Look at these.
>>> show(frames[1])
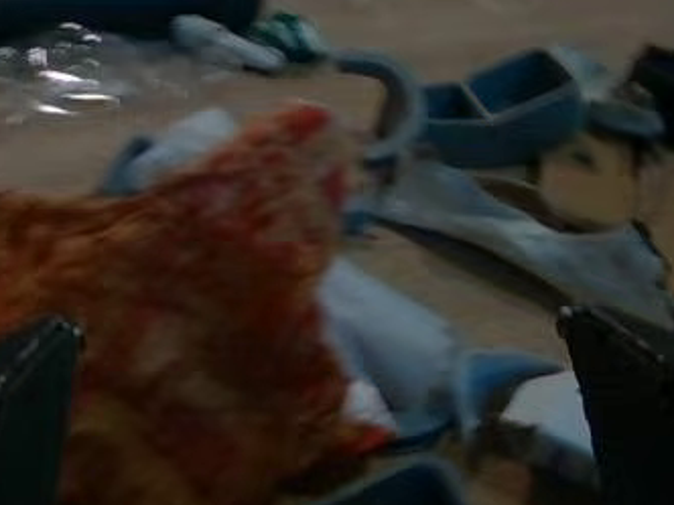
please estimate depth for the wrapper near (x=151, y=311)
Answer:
0.212 m
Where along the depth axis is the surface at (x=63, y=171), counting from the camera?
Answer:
0.357 m
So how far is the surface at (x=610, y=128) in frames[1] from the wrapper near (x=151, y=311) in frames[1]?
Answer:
0.277 m
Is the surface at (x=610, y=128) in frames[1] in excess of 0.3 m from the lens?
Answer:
yes
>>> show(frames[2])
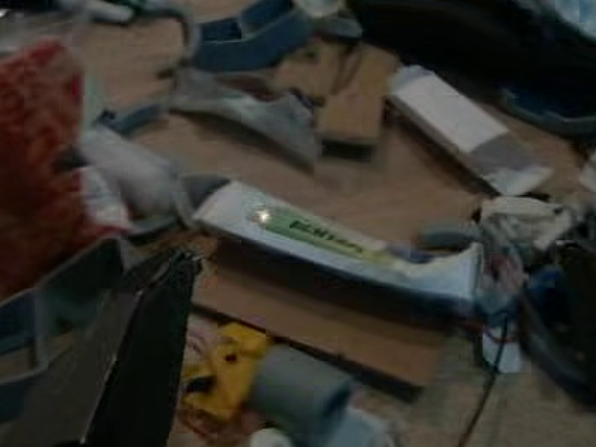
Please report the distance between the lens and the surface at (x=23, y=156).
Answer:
0.264 m
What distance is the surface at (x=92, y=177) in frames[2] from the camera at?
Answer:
0.316 m
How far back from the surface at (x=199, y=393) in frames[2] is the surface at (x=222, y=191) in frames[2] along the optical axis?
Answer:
0.055 m
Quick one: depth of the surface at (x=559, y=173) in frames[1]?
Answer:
0.378 m
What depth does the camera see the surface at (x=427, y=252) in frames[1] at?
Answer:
0.340 m
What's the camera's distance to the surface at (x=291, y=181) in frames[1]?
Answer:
0.231 m
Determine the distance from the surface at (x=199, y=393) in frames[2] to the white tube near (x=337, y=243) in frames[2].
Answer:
0.082 m
